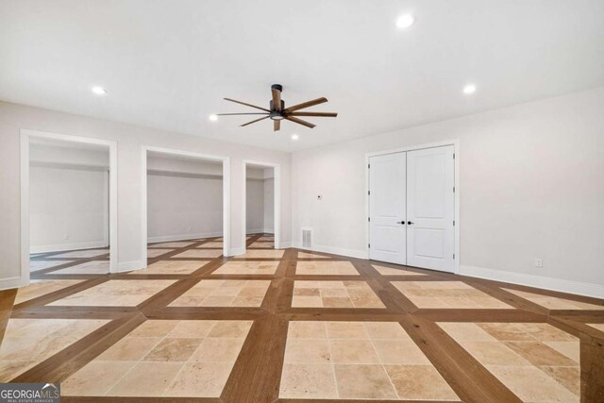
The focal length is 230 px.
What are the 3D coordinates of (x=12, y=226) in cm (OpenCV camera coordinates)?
(-453, 38, 368)

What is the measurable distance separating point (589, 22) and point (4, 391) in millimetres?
5395

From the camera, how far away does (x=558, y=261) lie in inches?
137

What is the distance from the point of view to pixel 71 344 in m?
2.19

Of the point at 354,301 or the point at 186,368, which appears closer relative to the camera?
the point at 186,368

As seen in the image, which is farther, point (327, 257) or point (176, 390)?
point (327, 257)

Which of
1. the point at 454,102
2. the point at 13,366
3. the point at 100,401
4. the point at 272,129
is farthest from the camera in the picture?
the point at 272,129

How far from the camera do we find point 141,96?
3494mm

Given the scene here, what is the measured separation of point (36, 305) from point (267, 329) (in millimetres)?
3098

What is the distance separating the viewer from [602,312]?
2.77 m

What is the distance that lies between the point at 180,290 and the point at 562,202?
19.1 feet

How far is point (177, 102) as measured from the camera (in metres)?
3.68

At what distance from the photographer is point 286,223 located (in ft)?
23.5

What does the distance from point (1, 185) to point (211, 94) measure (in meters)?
3.56

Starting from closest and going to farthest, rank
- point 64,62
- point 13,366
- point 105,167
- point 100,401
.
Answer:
point 100,401
point 13,366
point 64,62
point 105,167

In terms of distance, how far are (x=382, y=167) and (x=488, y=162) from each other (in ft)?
6.18

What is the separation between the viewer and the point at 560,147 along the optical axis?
136 inches

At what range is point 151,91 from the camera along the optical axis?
3326 mm

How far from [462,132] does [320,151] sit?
331 centimetres

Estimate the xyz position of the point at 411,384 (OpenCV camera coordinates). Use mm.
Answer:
(786, 1320, 1692)

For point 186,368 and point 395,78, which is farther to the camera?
point 395,78

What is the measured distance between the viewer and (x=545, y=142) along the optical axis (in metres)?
3.56

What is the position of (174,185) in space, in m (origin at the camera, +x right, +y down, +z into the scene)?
(-4.59, -0.58, 8.42)
